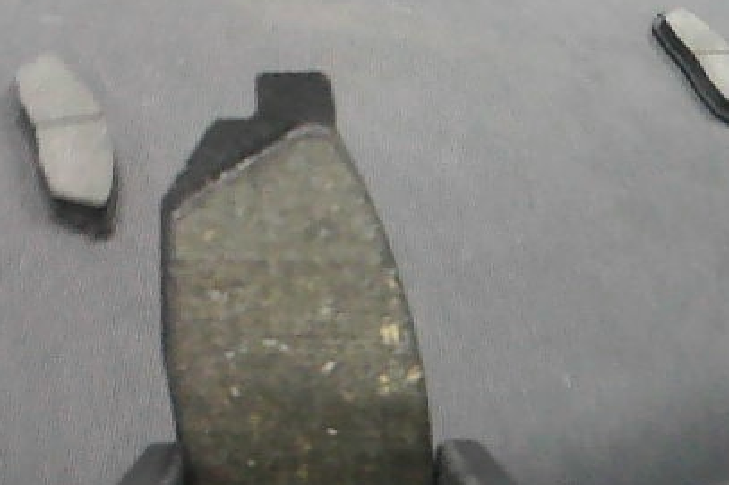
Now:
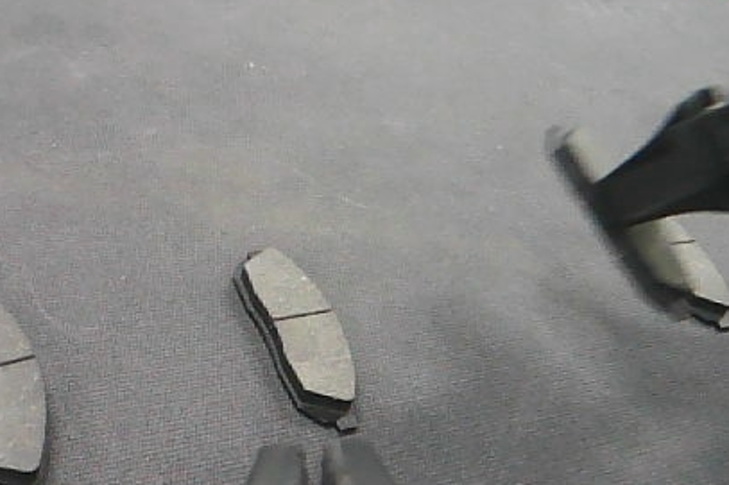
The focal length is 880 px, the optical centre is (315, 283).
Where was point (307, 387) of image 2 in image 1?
hidden
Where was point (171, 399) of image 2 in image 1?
hidden
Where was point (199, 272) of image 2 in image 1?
[250, 60]
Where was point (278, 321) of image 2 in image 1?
hidden
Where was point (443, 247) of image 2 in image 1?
[482, 50]
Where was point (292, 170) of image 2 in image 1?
out of view
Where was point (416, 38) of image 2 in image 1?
out of view
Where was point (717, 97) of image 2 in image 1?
moved
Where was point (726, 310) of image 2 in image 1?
out of view
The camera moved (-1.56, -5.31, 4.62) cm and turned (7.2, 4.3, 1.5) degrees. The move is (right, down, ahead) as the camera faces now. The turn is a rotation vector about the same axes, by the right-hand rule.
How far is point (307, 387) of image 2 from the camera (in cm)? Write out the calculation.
Match in image 1: hidden, so can't triangulate
Estimated depth ≈ 38.4 cm
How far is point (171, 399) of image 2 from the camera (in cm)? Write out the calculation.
Match in image 1: hidden, so can't triangulate
Estimated depth ≈ 37.9 cm
